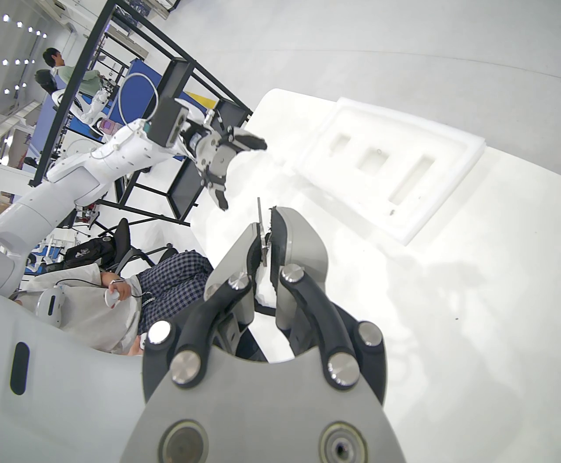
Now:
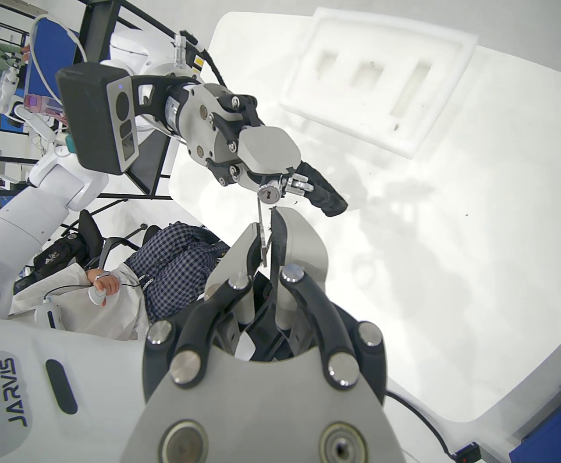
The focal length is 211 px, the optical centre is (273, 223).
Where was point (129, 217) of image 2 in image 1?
[159, 235]
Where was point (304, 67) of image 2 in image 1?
[321, 144]
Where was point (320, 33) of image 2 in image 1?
[339, 119]
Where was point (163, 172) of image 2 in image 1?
[195, 202]
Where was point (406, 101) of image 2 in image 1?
[406, 190]
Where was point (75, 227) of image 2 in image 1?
[112, 231]
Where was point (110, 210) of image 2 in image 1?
[146, 224]
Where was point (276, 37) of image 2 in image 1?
[306, 114]
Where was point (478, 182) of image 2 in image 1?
[472, 285]
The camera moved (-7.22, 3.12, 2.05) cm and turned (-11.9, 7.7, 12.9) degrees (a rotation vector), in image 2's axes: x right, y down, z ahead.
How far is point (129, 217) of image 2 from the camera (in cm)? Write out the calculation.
Same point in image 1: (159, 235)
Lens distortion: small
Corrected for the turn = (159, 235) rotated by (11.9, -7.7, -12.9) degrees = (121, 221)
Disparity in x = 121 - 129 = -8 px, too small to triangulate
Depth by eye ≈ 201.9 cm
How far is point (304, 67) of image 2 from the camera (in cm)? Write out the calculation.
Same point in image 1: (321, 144)
Lens distortion: too large to triangulate
Depth by eye ≈ 42.7 cm
